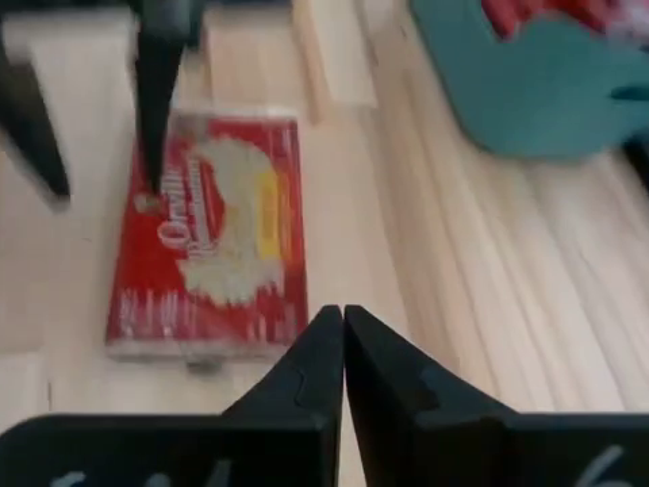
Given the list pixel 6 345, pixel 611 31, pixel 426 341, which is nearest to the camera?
pixel 6 345

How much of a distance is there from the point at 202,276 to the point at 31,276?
8.7 cm

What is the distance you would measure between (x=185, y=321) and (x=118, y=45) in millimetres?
218

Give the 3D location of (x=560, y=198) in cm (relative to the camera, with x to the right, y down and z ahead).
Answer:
(19.6, -3.8, 37.4)

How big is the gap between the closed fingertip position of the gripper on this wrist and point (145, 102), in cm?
13.5

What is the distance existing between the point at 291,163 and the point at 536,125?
7.34 inches

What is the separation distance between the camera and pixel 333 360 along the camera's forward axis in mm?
76

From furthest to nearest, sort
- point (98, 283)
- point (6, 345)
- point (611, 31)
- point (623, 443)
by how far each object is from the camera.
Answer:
point (611, 31) → point (98, 283) → point (6, 345) → point (623, 443)

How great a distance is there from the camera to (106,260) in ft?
0.78

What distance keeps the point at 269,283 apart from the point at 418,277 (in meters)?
0.10

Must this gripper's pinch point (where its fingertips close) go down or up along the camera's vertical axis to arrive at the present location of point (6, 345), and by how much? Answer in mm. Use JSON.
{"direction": "down", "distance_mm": 30}

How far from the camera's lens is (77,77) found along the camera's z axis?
0.29 meters

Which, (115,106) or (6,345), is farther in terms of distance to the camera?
(115,106)

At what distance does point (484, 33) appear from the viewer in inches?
12.76

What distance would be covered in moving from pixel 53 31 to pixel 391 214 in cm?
27.0

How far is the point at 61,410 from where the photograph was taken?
0.20 meters

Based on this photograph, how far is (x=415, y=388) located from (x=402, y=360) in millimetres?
10

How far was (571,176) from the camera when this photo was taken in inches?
15.36

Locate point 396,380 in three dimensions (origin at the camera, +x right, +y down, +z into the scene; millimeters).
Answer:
(11, 21, 69)

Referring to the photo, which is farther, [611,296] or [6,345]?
[611,296]

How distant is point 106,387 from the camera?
0.680 feet

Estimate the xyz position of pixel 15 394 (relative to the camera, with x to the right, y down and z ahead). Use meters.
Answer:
(-0.142, 0.069, 0.194)

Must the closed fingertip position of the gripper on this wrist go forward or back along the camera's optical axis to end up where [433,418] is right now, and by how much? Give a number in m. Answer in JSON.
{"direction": "back", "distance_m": 0.053}

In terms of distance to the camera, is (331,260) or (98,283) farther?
(331,260)

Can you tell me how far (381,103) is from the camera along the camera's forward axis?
0.36 metres

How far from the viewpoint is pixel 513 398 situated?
27.3 cm

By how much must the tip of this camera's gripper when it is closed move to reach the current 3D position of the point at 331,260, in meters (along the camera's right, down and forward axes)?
(-0.001, -0.009, 0.170)
